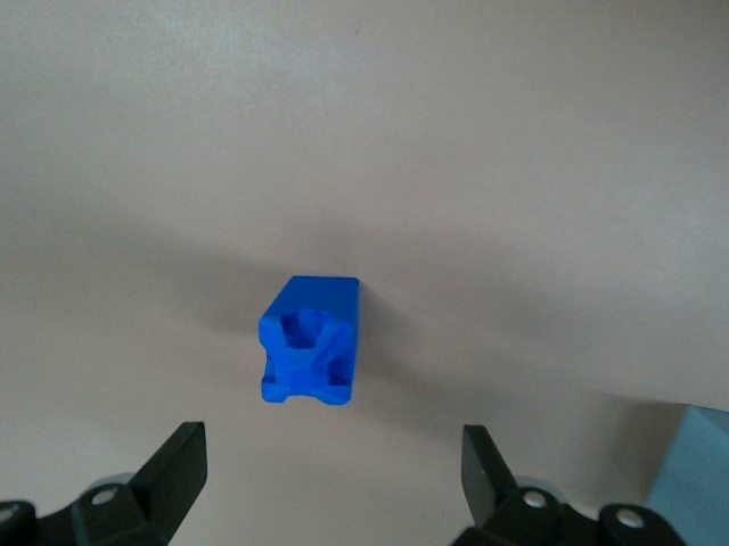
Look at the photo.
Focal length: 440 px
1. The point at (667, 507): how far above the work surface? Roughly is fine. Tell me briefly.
It's 0.02m up.
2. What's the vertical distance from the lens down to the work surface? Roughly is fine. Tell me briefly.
It's 0.28m up.
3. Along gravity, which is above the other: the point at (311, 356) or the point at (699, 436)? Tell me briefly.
It's the point at (311, 356).
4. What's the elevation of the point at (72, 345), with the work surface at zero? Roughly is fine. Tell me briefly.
Its height is 0.00m.
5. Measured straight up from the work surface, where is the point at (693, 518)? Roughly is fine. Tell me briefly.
It's 0.04m up.
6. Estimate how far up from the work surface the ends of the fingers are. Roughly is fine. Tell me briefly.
The tips are 0.14m up.
